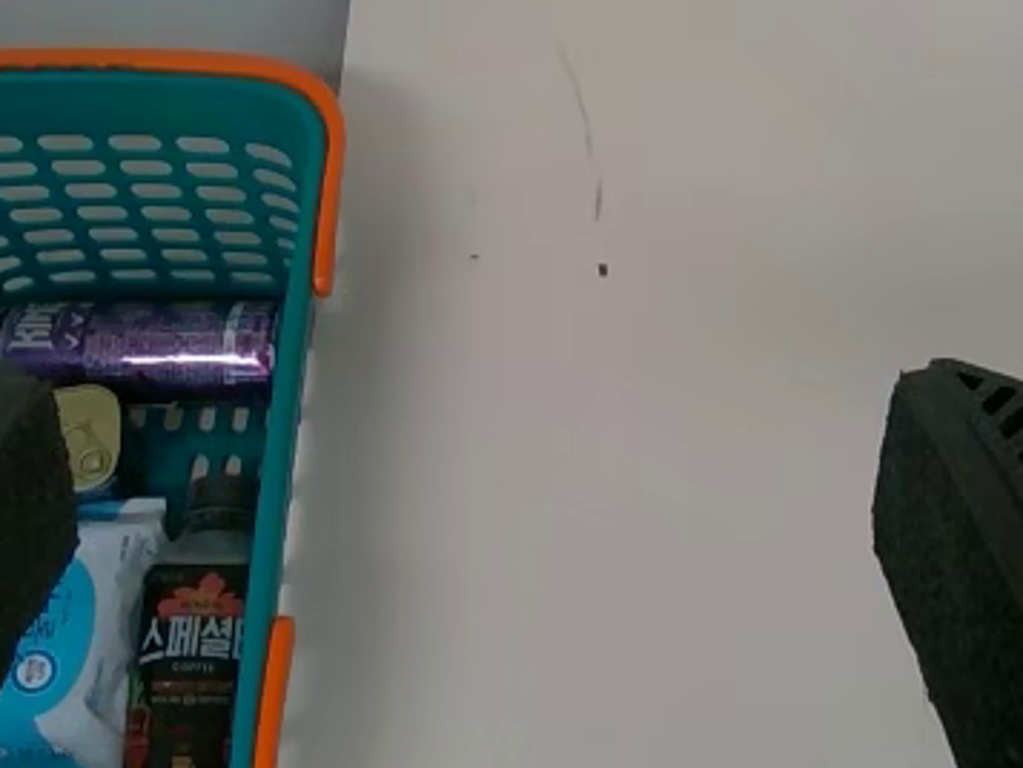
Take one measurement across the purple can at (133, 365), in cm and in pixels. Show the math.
Real size ≈ 5.0 cm
Endpoints: (133, 305), (133, 399)
Size in pixels = 399 - 305 = 94 px
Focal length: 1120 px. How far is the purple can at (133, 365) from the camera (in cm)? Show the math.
Depth = focal length × real size / size in pixels = 1120 × 5.0 / 94 = 59.6 cm
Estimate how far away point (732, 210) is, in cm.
52.3
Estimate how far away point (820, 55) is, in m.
0.567
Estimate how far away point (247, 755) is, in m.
0.347
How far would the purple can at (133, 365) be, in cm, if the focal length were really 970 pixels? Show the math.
Depth = focal length × real size / size in pixels = 970 × 5.0 / 94 = 51.6 cm
